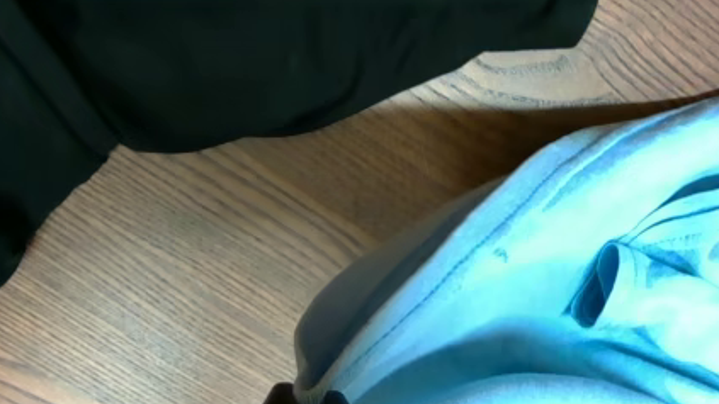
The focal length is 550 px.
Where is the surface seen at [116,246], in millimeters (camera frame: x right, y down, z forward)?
(-123, 23, 268)

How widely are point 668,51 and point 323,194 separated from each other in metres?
0.176

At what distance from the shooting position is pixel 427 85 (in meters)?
0.265

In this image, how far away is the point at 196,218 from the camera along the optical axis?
0.881 ft

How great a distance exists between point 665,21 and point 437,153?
12.0cm

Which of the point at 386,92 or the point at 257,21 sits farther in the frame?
the point at 386,92

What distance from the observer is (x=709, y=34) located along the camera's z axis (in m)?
0.273

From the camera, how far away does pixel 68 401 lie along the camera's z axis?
0.286m

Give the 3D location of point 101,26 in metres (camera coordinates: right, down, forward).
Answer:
(-0.103, -0.070, 0.213)

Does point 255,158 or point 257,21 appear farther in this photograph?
point 255,158

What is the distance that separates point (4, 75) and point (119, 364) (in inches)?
6.29

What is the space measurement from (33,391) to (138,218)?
0.118 meters

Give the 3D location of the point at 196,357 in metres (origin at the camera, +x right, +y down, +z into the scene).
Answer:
(-0.087, 0.083, 0.287)

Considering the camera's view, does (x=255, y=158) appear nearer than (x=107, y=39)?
No

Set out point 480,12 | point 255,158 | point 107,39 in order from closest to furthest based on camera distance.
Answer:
1. point 107,39
2. point 480,12
3. point 255,158

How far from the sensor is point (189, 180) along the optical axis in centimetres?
26.4

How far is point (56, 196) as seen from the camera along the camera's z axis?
24.2 centimetres

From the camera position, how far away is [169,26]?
0.219m

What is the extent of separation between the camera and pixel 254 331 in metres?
0.286

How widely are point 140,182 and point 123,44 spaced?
0.233ft

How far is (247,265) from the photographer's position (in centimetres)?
27.7

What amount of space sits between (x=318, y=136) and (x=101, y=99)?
9.8 centimetres

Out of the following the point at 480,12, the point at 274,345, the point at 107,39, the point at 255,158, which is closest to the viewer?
the point at 107,39
